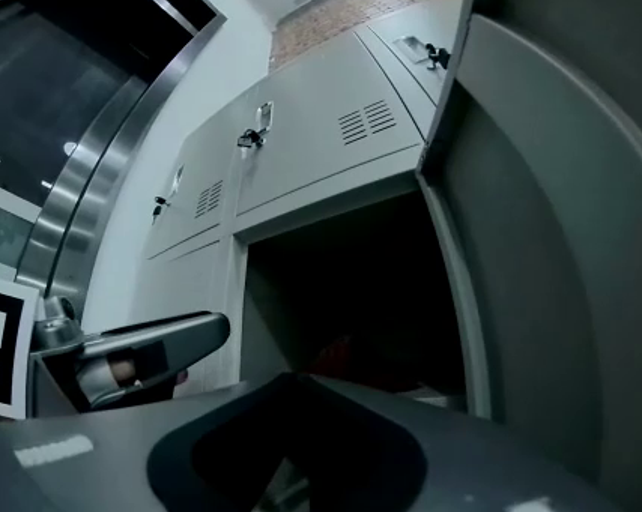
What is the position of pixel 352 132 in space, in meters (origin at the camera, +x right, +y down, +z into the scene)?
(0.042, -0.155, 0.268)

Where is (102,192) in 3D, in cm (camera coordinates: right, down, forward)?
(-49.9, -15.4, 38.2)

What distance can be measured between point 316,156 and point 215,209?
188 mm

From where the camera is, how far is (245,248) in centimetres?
31.0

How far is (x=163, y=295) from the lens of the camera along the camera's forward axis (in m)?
0.341

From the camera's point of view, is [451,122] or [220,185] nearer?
[451,122]

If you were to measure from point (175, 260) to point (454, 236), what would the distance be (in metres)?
0.413

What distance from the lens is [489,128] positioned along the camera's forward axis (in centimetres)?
11.3

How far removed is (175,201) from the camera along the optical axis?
451 mm

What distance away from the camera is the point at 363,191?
0.782 ft

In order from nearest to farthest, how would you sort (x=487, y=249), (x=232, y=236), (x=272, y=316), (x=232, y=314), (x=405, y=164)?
(x=487, y=249) < (x=405, y=164) < (x=232, y=314) < (x=232, y=236) < (x=272, y=316)

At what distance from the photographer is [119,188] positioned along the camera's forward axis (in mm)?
422

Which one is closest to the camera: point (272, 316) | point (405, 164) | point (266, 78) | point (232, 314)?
point (405, 164)

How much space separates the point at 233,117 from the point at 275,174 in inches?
11.81

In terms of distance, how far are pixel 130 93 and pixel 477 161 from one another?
1.202 m

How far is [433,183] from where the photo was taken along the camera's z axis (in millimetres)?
196

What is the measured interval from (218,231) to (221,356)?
0.597 ft

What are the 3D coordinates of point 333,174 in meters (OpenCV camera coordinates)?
(0.015, -0.095, 0.259)

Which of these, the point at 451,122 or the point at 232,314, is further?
the point at 232,314

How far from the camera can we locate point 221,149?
0.426 meters

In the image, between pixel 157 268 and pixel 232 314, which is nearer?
pixel 232 314

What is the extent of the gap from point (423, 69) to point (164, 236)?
54.6 centimetres

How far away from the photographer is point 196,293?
0.296 m
